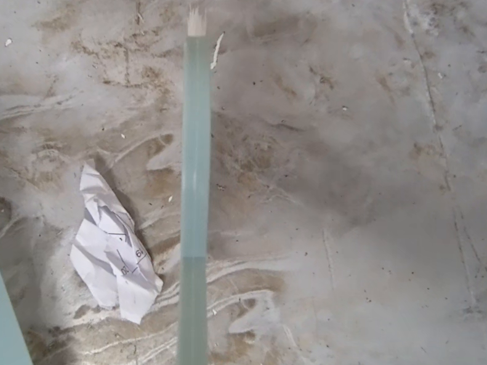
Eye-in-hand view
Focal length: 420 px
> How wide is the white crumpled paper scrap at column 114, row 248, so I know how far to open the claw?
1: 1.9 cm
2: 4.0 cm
2
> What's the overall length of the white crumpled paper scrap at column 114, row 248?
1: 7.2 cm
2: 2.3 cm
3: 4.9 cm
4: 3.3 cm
1
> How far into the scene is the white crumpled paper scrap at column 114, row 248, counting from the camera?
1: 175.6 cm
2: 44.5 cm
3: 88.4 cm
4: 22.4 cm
4
